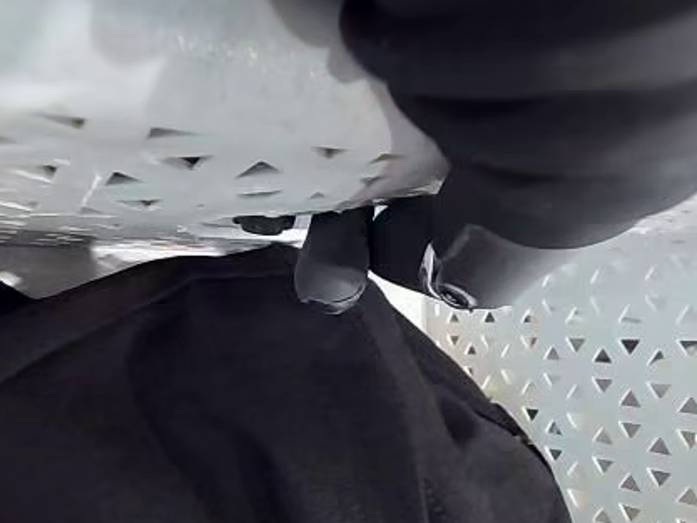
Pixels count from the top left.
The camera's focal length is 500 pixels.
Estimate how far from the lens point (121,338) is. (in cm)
13.6 centimetres
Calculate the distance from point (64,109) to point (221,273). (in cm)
9.9 centimetres
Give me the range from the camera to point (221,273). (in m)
0.154 metres
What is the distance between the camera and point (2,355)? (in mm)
123 millimetres
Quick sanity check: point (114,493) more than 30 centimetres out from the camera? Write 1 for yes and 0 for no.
0
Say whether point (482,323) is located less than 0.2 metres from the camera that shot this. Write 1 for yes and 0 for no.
0
